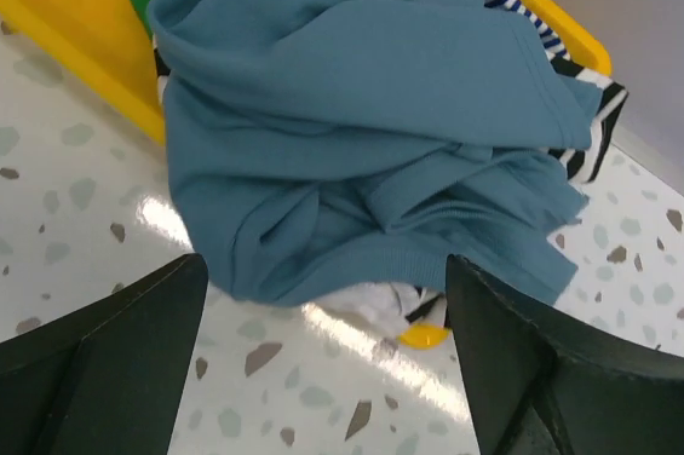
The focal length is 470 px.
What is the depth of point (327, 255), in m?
0.238
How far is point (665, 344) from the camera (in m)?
0.362
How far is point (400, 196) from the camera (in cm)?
24.2
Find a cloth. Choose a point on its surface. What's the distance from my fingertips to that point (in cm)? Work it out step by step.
Where the fingertips would meet: pixel (324, 267), depth ≈ 14.8 cm
Cloth: pixel (349, 148), depth ≈ 23.3 cm
Ahead = object depth - fingertip depth = 23.3 - 14.8 = 8.5 cm
Right of the fingertips ≈ 0.8 cm
Down from the fingertips ≈ -4.5 cm
Total distance = √(ahead² + right² + down²) = √(8.5² + 0.8² + (-4.5)²) = 9.7 cm
